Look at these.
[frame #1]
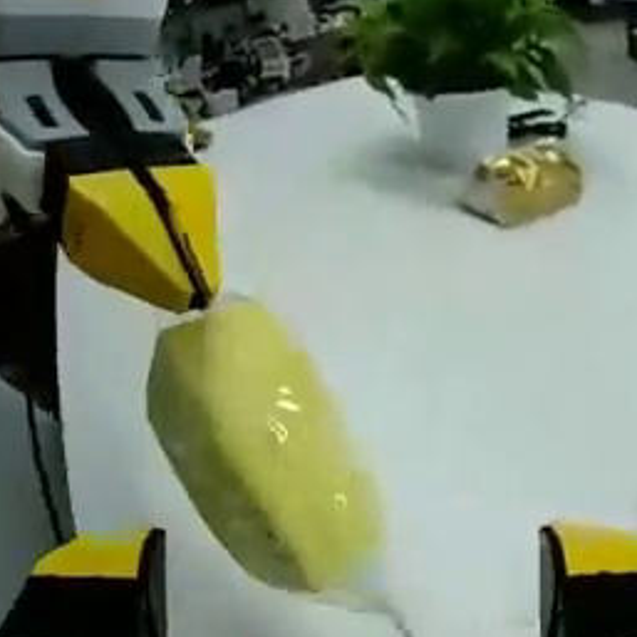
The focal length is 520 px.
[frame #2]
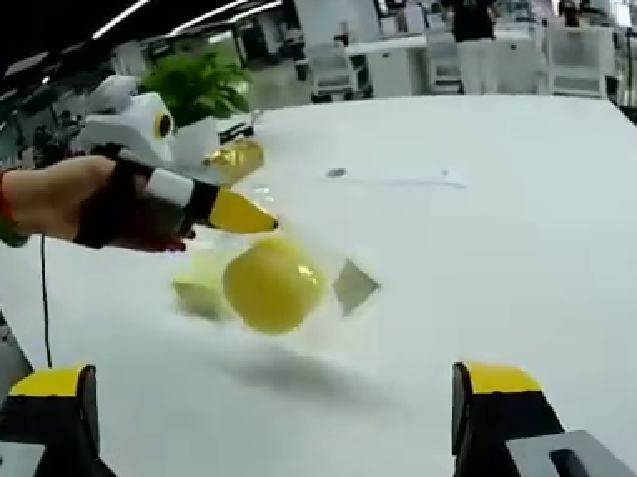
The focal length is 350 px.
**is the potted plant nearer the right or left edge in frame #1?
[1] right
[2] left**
[1] right

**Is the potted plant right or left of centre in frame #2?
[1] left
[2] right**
[1] left

